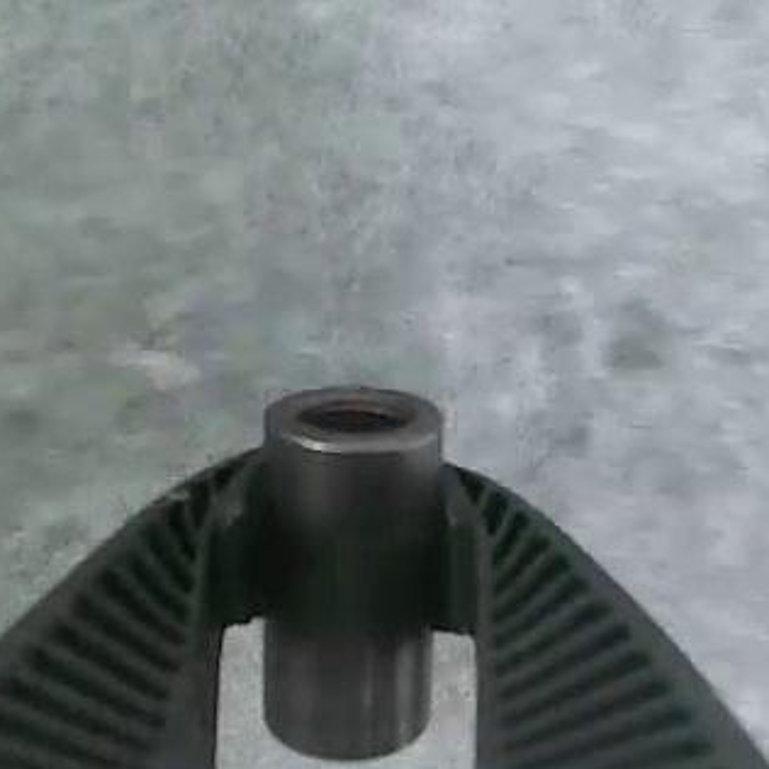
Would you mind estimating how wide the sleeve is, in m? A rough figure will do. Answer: 0.02 m
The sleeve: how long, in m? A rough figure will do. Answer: 0.04 m
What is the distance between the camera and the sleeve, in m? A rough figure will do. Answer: 0.11 m
